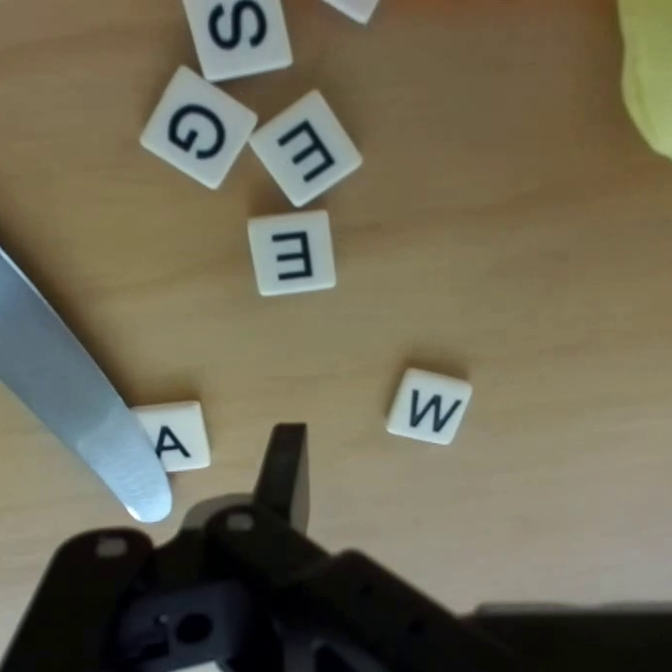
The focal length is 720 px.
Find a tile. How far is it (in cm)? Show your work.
Pixel: (202, 123)
Endpoints: (175, 165), (221, 91)
Size in pixels = sqrt((221 - 175)**2 + (165 - 91)**2) = 87 px
Physical size ~ 1.9 cm
Distance = focal length * physical size / size in pixels = 720 * 1.9 / 87 = 15.7 cm
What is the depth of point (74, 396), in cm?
17.6
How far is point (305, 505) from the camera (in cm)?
14.4
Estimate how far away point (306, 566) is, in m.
0.097
